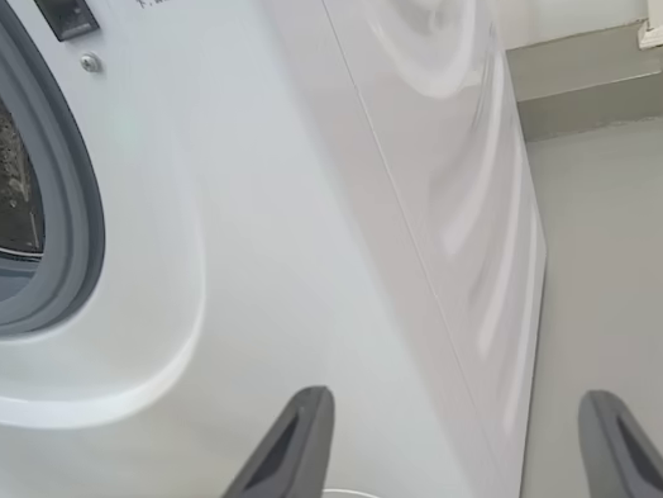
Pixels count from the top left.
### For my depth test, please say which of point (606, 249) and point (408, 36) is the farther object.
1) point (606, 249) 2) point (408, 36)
1) point (606, 249)

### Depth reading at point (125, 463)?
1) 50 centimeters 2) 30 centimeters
1) 50 centimeters

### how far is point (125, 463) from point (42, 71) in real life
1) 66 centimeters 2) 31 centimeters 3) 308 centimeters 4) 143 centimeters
2) 31 centimeters

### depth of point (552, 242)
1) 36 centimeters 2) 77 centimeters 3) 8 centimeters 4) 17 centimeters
2) 77 centimeters

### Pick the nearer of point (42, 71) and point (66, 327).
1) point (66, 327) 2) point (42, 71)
2) point (42, 71)

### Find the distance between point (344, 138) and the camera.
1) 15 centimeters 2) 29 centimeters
2) 29 centimeters

